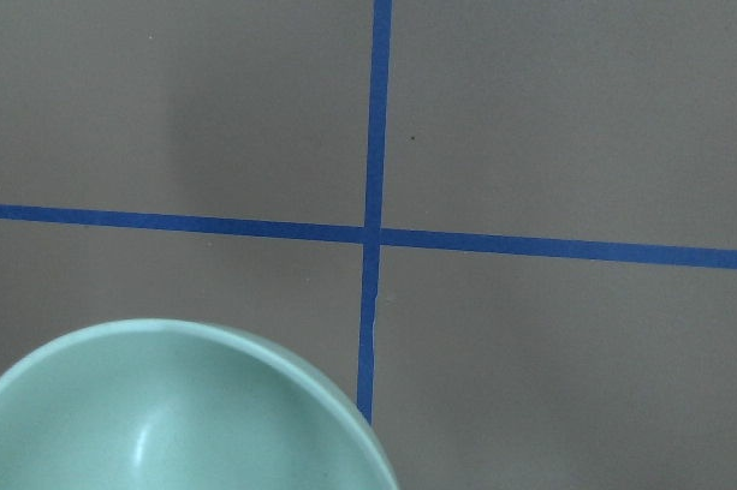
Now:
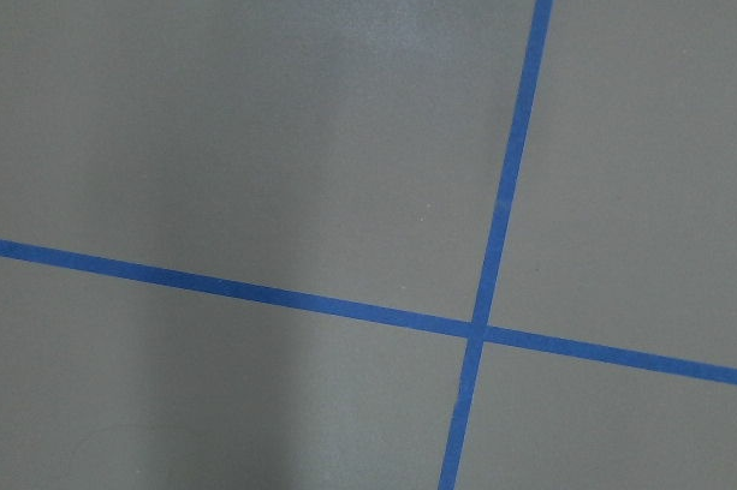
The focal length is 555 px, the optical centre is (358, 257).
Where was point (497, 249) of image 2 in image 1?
out of view
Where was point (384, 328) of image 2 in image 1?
out of view
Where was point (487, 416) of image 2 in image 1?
out of view
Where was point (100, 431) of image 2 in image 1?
[696, 436]
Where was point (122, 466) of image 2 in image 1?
[723, 472]
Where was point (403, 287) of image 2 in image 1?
out of view
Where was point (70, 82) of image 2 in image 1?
[649, 51]
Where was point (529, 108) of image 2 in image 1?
out of view
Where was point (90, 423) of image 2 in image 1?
[685, 428]
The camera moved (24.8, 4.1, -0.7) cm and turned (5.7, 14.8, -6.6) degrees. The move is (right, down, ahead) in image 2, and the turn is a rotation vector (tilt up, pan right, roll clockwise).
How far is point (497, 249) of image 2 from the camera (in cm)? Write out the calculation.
Same point in image 1: out of view, so can't triangulate
Estimated depth ~ 33.5 cm
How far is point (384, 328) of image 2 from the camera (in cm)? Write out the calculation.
Same point in image 1: out of view, so can't triangulate
Estimated depth ~ 33.7 cm
